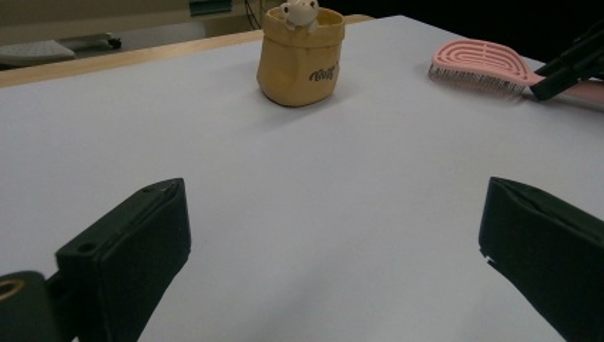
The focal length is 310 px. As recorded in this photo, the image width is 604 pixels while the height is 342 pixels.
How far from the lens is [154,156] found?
0.233 metres

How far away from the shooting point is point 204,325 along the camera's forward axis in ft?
0.469

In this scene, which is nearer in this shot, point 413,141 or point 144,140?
point 144,140

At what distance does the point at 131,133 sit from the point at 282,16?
16.5cm

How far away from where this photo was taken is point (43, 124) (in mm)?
250

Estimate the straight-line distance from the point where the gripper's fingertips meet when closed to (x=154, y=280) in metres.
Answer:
0.064

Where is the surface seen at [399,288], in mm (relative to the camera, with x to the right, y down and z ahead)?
(54, 65, 168)

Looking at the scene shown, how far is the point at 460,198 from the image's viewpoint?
0.752 ft

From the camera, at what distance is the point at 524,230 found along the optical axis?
0.074 meters

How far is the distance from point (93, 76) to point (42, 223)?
207 mm

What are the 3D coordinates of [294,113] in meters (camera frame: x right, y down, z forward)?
(-0.007, -0.056, 0.302)

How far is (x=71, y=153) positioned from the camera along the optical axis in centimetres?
22.7

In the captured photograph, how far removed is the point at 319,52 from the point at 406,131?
11.1 cm

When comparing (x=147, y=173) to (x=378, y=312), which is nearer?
(x=378, y=312)

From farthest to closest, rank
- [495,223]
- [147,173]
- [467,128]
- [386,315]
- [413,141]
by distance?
[467,128] > [413,141] > [147,173] > [386,315] > [495,223]

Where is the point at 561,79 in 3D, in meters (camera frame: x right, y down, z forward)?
(0.299, -0.105, 0.351)

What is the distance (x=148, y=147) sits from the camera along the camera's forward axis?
0.240 m

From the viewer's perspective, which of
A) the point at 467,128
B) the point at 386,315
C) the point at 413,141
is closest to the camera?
the point at 386,315

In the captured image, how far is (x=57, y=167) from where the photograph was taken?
0.213 m

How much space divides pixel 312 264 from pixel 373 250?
0.039 meters

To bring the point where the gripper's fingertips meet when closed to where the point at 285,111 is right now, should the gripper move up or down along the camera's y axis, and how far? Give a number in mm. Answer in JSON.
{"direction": "up", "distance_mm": 64}

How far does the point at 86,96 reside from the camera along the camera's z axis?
290mm

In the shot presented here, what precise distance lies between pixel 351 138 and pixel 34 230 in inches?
9.05

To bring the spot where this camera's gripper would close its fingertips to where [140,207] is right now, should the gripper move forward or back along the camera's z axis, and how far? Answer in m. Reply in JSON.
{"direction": "back", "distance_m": 0.043}

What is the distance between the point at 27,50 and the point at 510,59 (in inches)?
73.11

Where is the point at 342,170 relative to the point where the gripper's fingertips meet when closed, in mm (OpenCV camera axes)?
(22, -7, 130)
